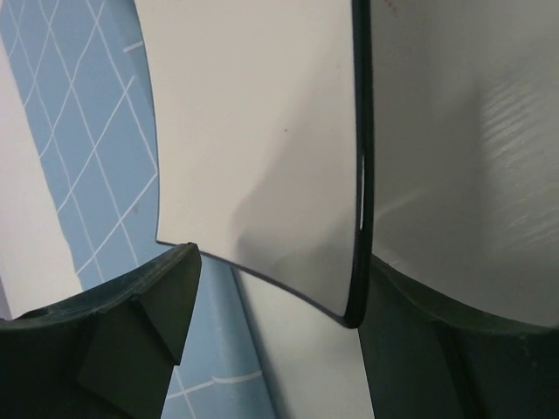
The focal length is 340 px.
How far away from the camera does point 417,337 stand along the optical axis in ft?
0.237

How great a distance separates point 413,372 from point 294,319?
0.416ft

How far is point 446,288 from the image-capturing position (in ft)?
0.464

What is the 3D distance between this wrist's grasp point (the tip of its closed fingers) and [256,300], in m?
0.078

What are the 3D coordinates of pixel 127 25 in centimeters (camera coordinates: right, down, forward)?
(-12.8, -15.3, 27.6)

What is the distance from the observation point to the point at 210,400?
0.868 feet

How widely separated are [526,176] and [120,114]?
0.988ft

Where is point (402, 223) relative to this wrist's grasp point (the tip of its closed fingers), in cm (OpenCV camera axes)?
(5.7, -1.1, 0.1)

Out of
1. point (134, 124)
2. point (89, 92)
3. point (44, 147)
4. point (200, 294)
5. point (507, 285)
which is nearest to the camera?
point (507, 285)

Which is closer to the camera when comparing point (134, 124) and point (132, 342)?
point (132, 342)

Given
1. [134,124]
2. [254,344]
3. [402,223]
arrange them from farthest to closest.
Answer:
[134,124] → [254,344] → [402,223]

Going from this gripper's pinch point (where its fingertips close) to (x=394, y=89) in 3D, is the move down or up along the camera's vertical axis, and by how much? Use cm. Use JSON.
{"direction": "up", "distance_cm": 6.8}

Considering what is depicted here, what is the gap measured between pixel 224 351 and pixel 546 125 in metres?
0.224

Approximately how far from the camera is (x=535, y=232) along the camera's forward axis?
0.119 metres

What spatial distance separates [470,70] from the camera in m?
0.125

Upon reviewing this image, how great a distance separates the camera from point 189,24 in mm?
213

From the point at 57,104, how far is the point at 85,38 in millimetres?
108

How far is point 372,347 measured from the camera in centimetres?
10.9

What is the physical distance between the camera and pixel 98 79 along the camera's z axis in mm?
322

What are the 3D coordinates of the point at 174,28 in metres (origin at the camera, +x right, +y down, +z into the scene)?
(-0.072, -0.123, 0.225)

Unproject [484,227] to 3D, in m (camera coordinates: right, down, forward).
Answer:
(0.077, 0.006, 0.130)

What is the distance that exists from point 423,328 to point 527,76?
99mm

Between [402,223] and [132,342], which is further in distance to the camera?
[402,223]

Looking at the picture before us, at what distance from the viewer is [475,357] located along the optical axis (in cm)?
5.1

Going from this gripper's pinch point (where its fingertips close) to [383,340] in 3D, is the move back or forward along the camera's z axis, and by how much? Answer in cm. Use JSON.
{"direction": "back", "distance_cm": 5.3}

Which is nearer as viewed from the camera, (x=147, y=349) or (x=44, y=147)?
(x=147, y=349)
